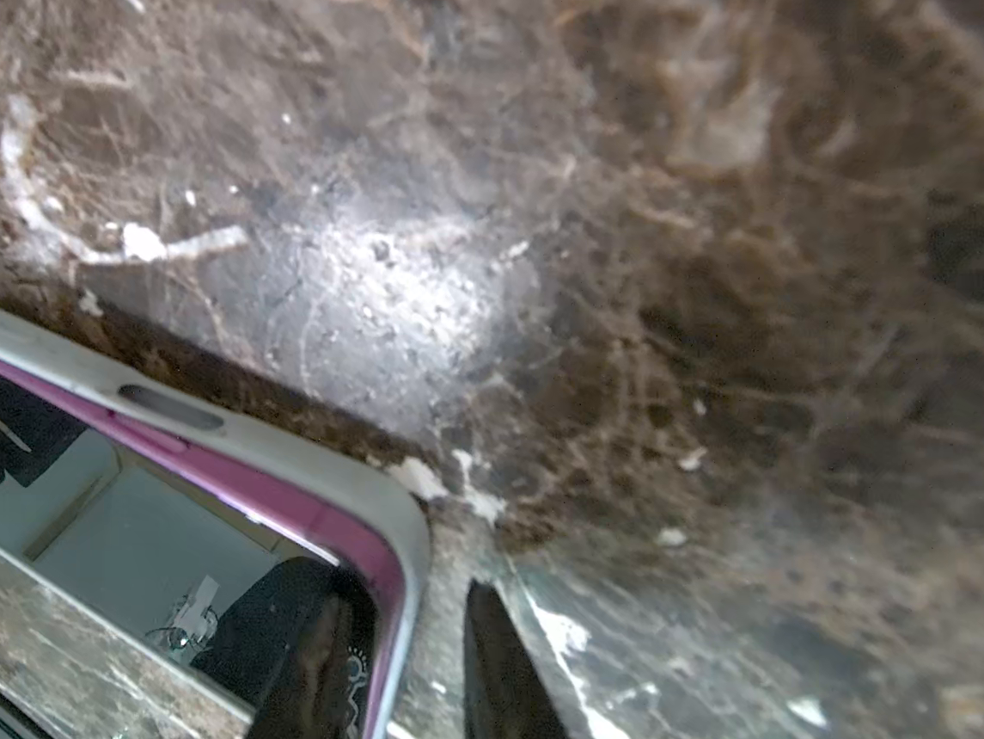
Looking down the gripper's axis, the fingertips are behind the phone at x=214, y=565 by 3 centimetres.
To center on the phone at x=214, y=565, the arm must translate left.
